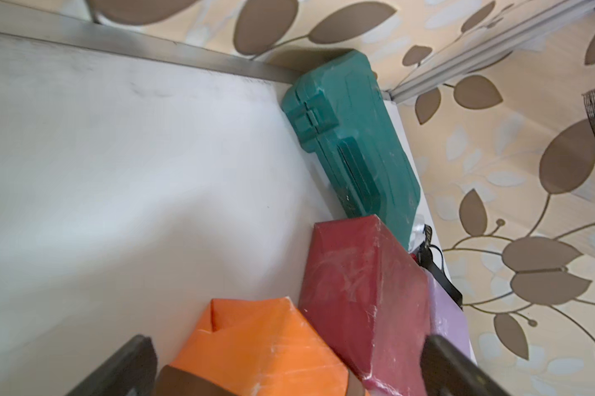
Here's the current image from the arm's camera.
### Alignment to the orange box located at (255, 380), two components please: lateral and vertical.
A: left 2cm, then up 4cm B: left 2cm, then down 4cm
B

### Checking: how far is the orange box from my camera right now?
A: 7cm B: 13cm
B

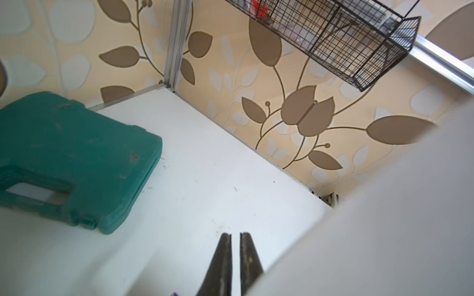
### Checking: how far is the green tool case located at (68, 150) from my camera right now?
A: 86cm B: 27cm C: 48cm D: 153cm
B

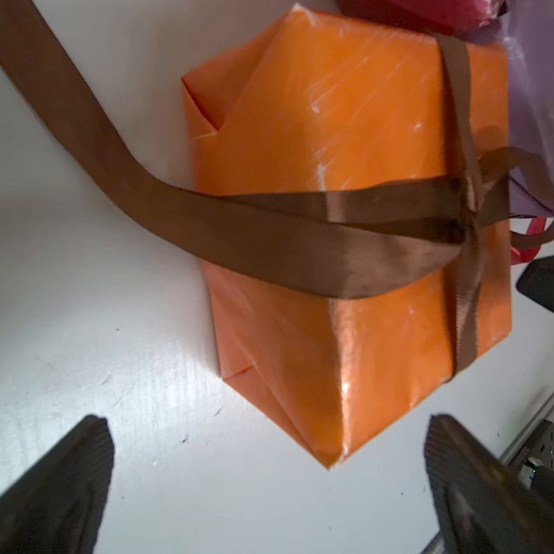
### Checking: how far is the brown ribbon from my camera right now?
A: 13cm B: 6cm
A

